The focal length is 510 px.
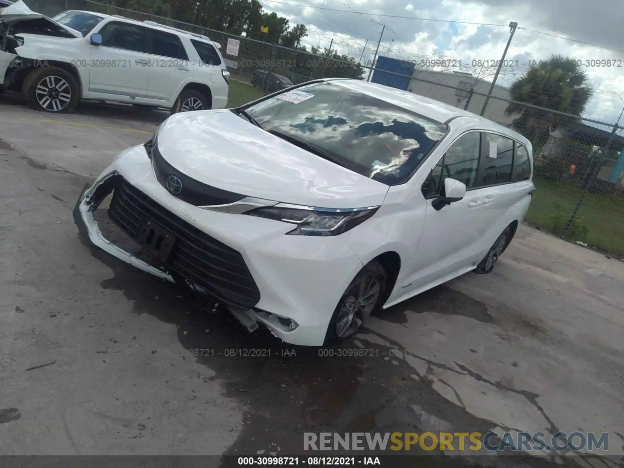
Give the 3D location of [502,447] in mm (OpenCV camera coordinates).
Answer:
(1210, 1354, 3227)

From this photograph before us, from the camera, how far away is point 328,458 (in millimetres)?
2768

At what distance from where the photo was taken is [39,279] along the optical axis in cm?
356

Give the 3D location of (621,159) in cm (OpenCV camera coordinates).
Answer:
(729, -175, 1198)

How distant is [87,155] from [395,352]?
16.4 ft

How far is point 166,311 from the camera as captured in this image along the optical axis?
3.59 meters

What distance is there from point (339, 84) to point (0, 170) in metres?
3.59

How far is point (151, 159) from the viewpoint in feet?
11.7

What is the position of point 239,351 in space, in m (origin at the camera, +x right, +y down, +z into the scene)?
(-0.49, 0.78, 3.40)

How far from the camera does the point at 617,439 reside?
3623 mm

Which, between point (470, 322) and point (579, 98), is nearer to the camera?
point (470, 322)

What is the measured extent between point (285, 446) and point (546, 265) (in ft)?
19.8

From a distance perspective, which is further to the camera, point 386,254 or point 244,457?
point 386,254

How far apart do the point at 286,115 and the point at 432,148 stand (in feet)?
4.23

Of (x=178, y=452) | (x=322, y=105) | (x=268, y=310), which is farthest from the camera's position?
(x=322, y=105)

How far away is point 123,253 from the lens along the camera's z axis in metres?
3.48

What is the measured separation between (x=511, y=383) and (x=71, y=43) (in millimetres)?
8349

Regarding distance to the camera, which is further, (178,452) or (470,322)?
(470,322)

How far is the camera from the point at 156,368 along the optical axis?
3.03 metres

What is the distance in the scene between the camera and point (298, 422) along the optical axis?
2.92m

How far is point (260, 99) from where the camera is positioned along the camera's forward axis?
16.0 ft

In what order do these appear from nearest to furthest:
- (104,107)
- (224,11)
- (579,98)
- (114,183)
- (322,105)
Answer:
(114,183) < (322,105) < (104,107) < (579,98) < (224,11)

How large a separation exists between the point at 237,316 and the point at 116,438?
0.96 m
